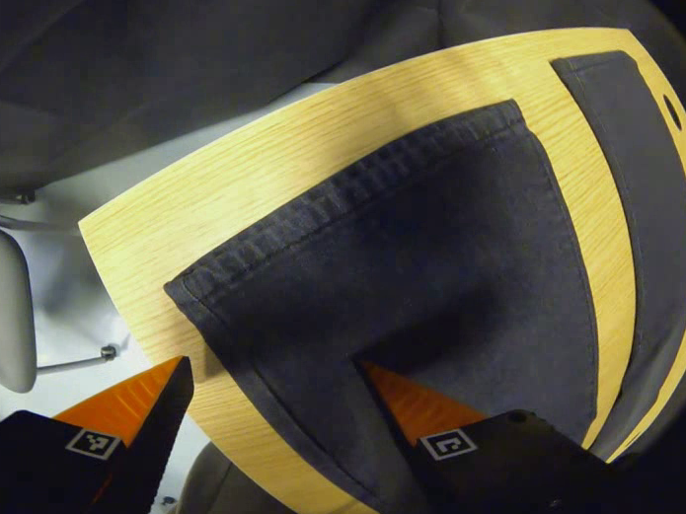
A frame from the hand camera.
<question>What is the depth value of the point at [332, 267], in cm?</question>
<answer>I'd estimate 13.4 cm.</answer>
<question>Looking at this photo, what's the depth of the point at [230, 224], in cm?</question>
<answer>It's 13.2 cm away.</answer>
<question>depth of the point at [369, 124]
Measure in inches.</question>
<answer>I'd say 5.3 in.</answer>
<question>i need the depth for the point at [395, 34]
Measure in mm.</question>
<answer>634 mm, roughly.</answer>
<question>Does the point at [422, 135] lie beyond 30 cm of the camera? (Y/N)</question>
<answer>N.</answer>
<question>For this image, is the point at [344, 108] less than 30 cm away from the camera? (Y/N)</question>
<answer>Y.</answer>
